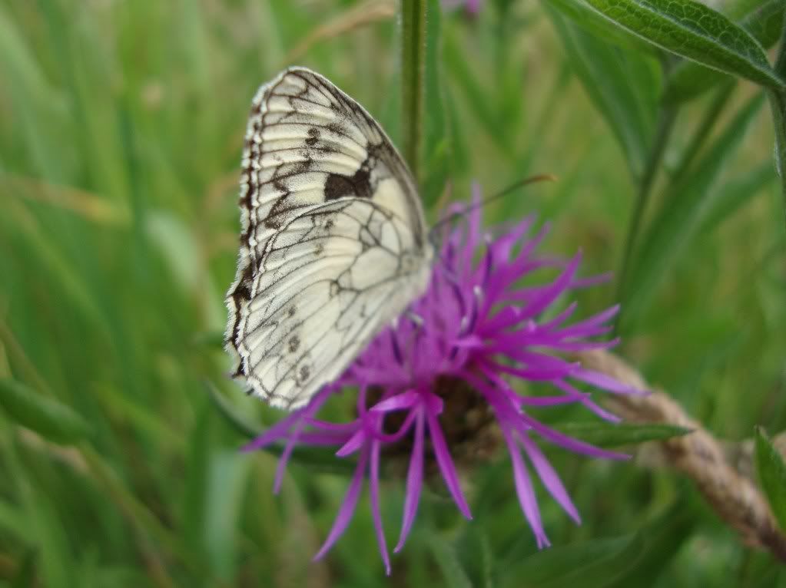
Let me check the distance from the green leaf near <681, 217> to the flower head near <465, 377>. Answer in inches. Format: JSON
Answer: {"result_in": 1.2}
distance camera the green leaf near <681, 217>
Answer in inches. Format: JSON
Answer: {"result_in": 5.6}
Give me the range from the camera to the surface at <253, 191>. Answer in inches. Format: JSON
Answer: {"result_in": 5.2}
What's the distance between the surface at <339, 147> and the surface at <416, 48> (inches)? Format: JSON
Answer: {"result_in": 0.6}
